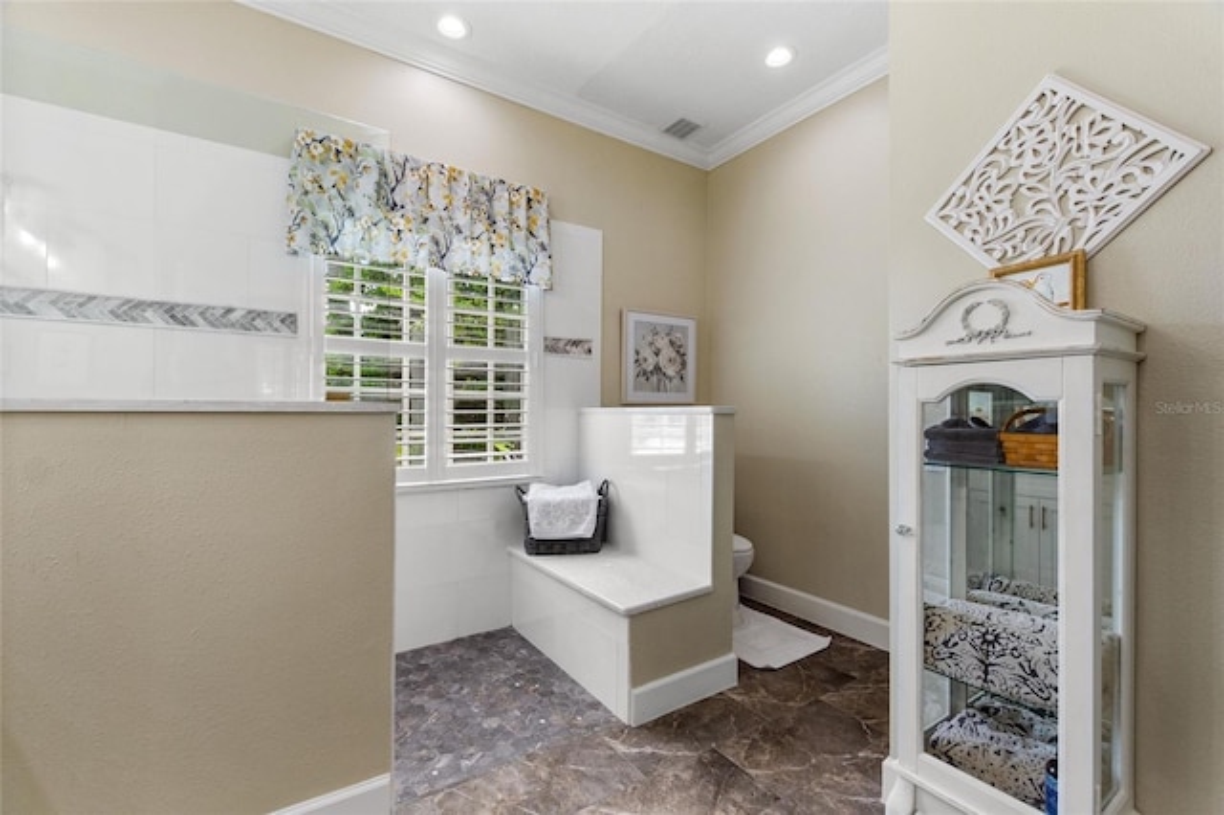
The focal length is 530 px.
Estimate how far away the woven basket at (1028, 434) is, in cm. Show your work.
Opposite edges: (1028, 407), (1028, 468)
True size ≈ 14.6 cm
Size in pixels = 468 - 407 = 61 px
Depth = focal length · true size / size in pixels = 530 · 14.6 / 61 = 126.9 cm
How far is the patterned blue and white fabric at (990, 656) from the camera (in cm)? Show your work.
Opposite edges: (923, 638), (1058, 666)
True size ≈ 34.0 cm
Size in pixels = √((1058 - 923)² + (666 - 638)²) = 138 px
Depth = focal length · true size / size in pixels = 530 · 34.0 / 138 = 130.6 cm
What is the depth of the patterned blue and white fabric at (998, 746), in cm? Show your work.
Opposite edges: (927, 733), (1044, 792)
True size ≈ 32.9 cm
Size in pixels = √((1044 - 927)² + (792 - 733)²) = 131 px
Depth = focal length · true size / size in pixels = 530 · 32.9 / 131 = 133.1 cm
